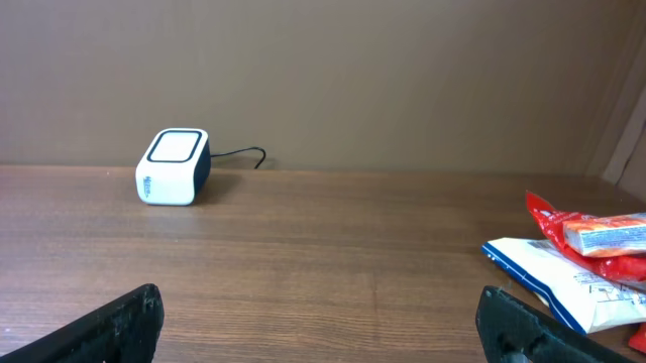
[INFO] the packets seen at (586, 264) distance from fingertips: 14 inches.
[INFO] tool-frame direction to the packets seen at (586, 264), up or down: Down.
